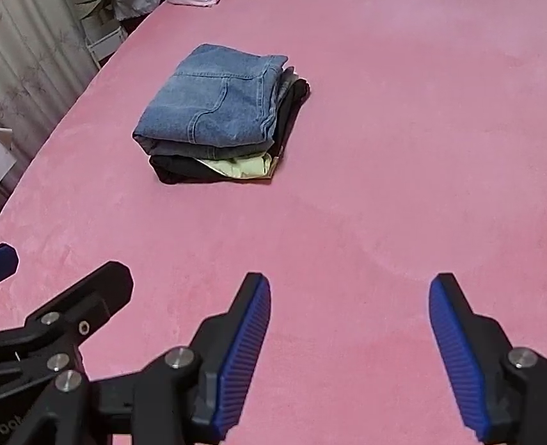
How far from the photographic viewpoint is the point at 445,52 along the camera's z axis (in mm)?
727

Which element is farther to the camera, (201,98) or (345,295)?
(201,98)

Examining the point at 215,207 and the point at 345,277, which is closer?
the point at 345,277

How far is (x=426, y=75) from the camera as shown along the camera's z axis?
2.302ft

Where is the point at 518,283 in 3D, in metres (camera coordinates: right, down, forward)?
(0.292, 0.082, 0.405)

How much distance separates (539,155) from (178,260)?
23.60 inches

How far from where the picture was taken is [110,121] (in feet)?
3.231

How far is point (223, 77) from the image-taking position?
28.94 inches

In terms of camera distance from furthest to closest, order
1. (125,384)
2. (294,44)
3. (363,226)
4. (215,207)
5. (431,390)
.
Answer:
(294,44), (215,207), (363,226), (431,390), (125,384)

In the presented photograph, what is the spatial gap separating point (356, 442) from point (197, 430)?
359 mm

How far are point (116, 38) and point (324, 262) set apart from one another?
205.1 cm

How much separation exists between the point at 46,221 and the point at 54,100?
4.710ft

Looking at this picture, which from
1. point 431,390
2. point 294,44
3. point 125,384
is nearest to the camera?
point 125,384

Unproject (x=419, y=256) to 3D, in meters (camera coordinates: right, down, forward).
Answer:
(0.186, 0.047, 0.481)

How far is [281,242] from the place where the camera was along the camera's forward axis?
566 millimetres

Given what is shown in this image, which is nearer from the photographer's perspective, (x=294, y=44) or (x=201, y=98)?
(x=201, y=98)

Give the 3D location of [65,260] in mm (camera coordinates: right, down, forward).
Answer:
(-429, 86, 721)

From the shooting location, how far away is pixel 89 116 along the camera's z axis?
1056mm

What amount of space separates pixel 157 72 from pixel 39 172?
455 millimetres

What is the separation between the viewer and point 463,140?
57.1 cm

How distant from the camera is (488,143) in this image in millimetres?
550

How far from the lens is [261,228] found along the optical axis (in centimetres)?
59.5

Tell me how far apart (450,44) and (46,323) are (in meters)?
0.892
